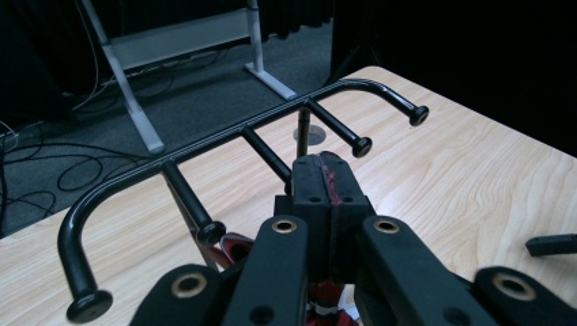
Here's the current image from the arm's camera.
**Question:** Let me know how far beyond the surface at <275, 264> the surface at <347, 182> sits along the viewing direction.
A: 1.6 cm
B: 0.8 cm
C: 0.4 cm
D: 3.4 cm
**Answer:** D

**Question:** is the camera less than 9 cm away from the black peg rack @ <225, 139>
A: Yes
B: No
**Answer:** B

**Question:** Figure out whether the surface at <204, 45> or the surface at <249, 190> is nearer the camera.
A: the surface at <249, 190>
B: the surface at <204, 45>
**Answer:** A

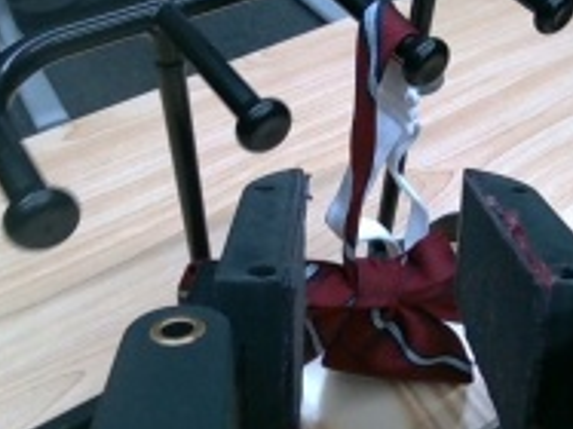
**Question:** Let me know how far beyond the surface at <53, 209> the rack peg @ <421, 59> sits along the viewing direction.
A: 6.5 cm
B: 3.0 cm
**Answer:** B

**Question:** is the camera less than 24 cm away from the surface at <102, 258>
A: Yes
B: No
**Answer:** B

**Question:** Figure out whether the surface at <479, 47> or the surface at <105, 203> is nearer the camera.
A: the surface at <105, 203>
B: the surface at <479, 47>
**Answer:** A

